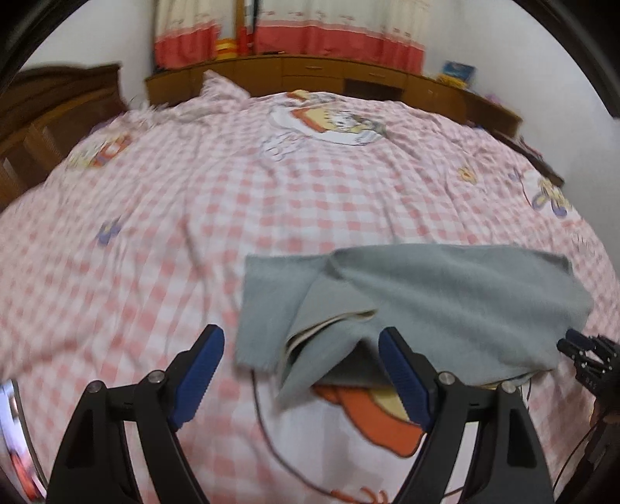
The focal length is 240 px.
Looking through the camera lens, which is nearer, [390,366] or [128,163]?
[390,366]

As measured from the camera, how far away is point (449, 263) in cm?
24.2

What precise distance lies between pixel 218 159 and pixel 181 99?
176.6 centimetres

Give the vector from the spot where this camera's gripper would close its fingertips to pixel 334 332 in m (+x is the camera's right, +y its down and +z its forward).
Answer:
(0.023, 0.009, 0.017)

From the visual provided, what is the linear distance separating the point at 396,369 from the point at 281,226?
226 millimetres

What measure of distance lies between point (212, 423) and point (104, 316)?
6.22 inches

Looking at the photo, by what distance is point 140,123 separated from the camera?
1.866 ft

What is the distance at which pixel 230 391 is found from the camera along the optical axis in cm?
16.5

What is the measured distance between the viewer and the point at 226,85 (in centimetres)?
65.9

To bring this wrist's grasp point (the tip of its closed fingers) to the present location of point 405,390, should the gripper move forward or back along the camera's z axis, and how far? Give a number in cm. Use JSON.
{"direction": "back", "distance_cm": 5.3}

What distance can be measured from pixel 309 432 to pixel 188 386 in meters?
0.106

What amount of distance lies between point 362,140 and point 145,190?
451mm

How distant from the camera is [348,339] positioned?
0.140m

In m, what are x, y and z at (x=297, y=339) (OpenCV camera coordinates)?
(-0.002, 0.050, 0.154)

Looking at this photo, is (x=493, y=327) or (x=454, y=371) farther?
(x=493, y=327)

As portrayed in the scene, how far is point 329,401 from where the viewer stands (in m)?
0.156

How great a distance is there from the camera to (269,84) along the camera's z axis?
1487 millimetres

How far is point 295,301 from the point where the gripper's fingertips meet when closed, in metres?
0.075

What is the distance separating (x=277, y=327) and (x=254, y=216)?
0.157 metres

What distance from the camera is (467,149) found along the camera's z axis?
509 millimetres

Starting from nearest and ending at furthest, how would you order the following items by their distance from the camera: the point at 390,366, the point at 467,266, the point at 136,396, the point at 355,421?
the point at 136,396
the point at 390,366
the point at 355,421
the point at 467,266

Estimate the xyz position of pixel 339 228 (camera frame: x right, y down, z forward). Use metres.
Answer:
(0.048, -0.045, 0.287)

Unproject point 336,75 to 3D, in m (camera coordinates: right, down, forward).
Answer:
(0.305, -1.578, 1.491)

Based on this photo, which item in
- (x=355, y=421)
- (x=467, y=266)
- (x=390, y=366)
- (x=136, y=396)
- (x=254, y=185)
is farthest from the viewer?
(x=254, y=185)

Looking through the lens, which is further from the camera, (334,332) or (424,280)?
(424,280)

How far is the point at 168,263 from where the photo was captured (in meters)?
0.238

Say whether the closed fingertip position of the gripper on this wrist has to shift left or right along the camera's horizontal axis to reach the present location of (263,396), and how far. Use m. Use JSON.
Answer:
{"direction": "left", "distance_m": 0.027}
